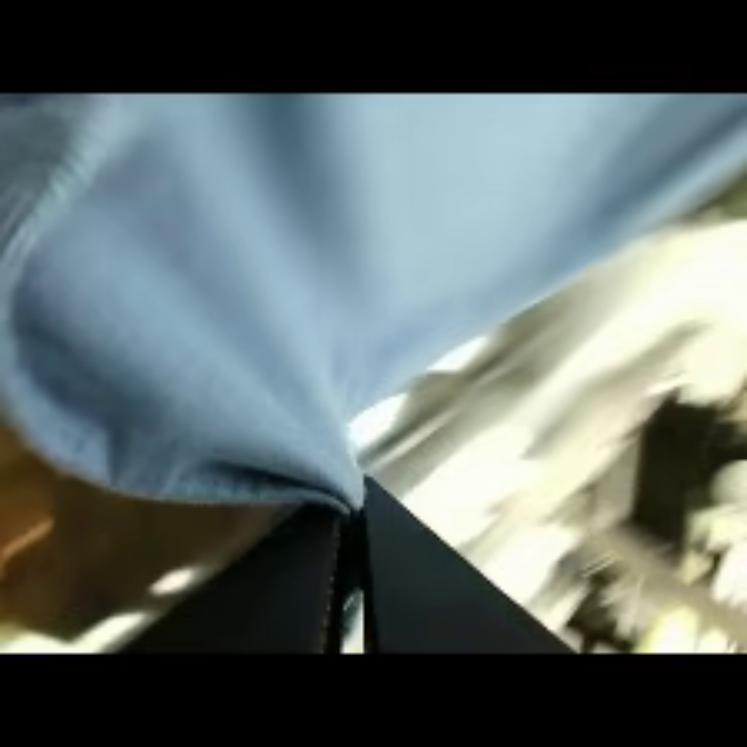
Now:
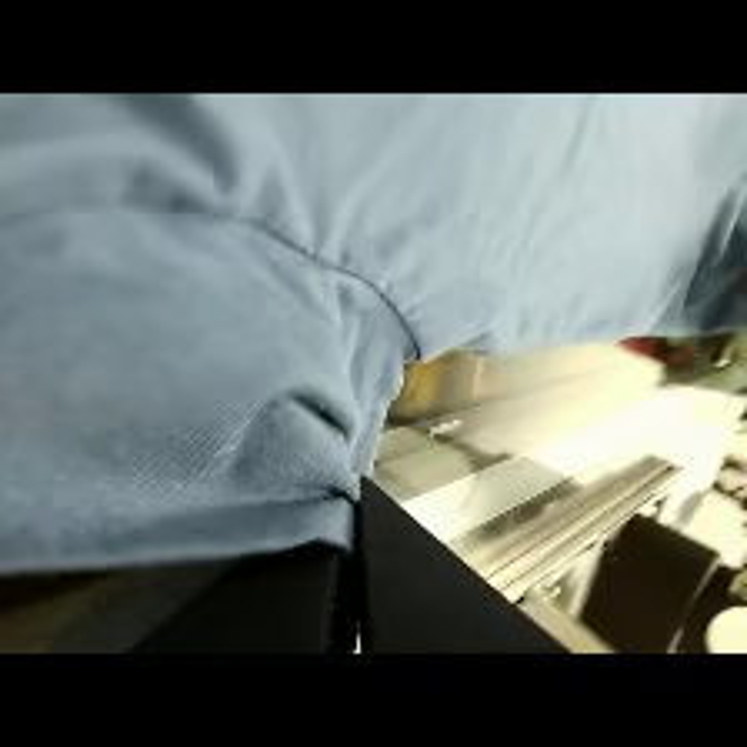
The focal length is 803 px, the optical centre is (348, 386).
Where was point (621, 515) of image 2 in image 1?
[626, 409]
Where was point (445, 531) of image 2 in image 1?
[450, 504]
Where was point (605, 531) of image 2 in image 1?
[613, 429]
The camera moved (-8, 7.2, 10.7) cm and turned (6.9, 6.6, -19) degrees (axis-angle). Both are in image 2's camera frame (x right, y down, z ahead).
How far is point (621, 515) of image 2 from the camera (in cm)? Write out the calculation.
In image 1: (626, 409)
Lens distortion: small
With the camera's turn undone = (626, 409) rotated by (-6.9, -6.6, 19) degrees = (493, 576)
Parallax in x = 493 - 621 = -128 px
Pixels from centre = 493 - 348 = 145 px
Depth = (focal length × move right - pixels from centre × move ahead) / parallax = (803 × (-8) - 145 × 10.7) / (-128) = (-6424 - 1551.5) / (-128) = -7975.5 / (-128) = 62.3 cm
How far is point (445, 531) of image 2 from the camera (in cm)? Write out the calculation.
In image 1: (450, 504)
Lens distortion: small
With the camera's turn undone = (450, 504) rotated by (-6.9, -6.6, 19) degrees = (299, 615)
Parallax in x = 299 - 445 = -146 px
Pixels from centre = 299 - 348 = -49 px
Depth = (focal length × move right - pixels from centre × move ahead) / parallax = (803 × (-8) - (-49) × 10.7) / (-146) = (-6424 - (-524.3)) / (-146) = -5899.7 / (-146) = 40.4 cm
